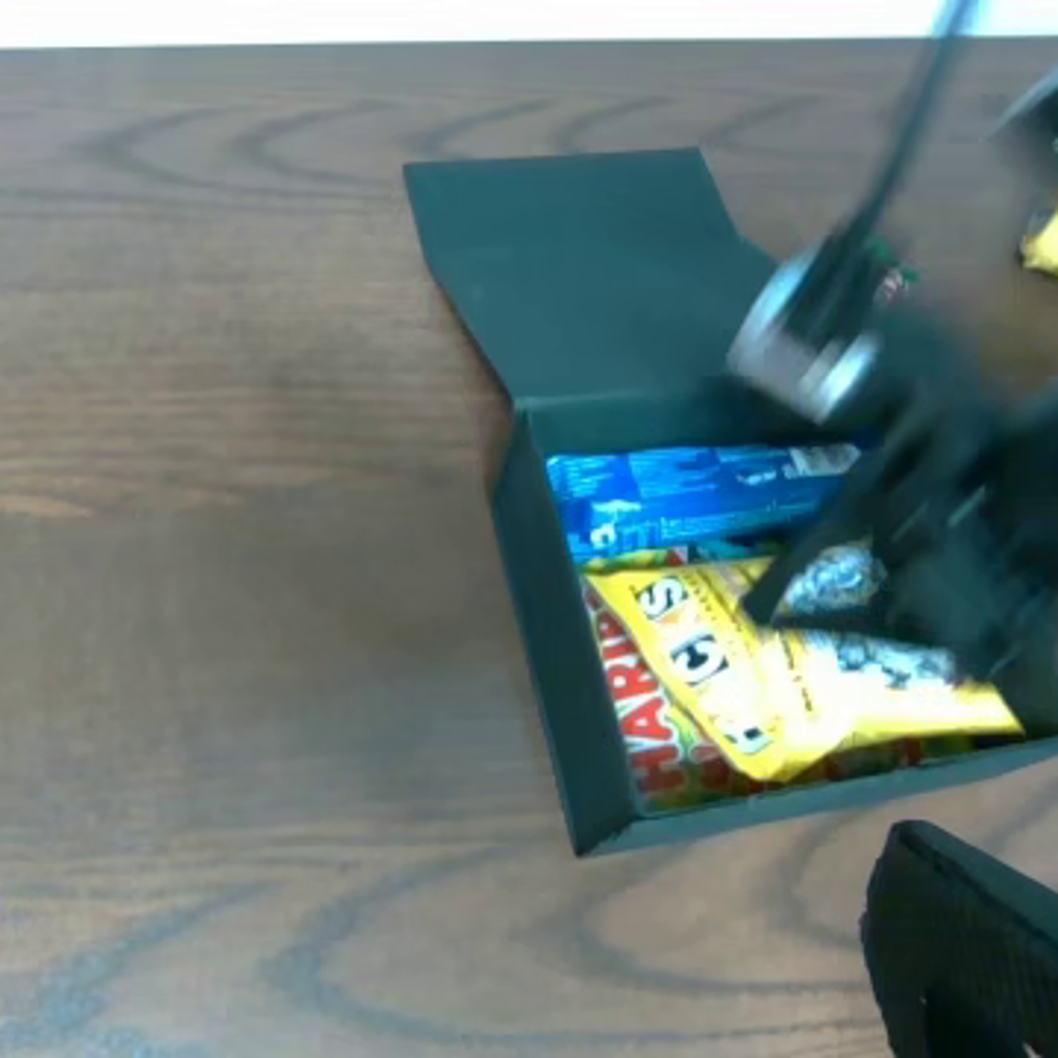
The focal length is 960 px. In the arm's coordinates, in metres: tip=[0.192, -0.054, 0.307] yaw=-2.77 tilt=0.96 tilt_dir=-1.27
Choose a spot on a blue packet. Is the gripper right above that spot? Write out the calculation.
Blue packet: at (659, 498)
Going straight down, the gripper lands at: (327, 1003)
Gap right in the image ≈ 0.141 m
Gap up in the image ≈ 0.212 m
Image right, in the arm's axes = (cos(yaw), sin(yaw)) = (cos(-2.77), sin(-2.77)) = (-0.932, -0.363)
Image up, in the arm's axes = (-sin(yaw), cos(yaw)) = (0.363, -0.932)
Move = gap right × image right + gap up × image up = 0.141 × (-0.932, -0.363) + 0.212 × (0.363, -0.932) = (-0.054, -0.249) m
New position = tip + move = (0.192, -0.054) + (-0.054, -0.249) = (0.138, -0.303) m
Distance to move = √((-0.054)² + (-0.249)²) = 0.255 m
Lined up (within 0.02 m)? 0.255 ≥ 0.02, so no
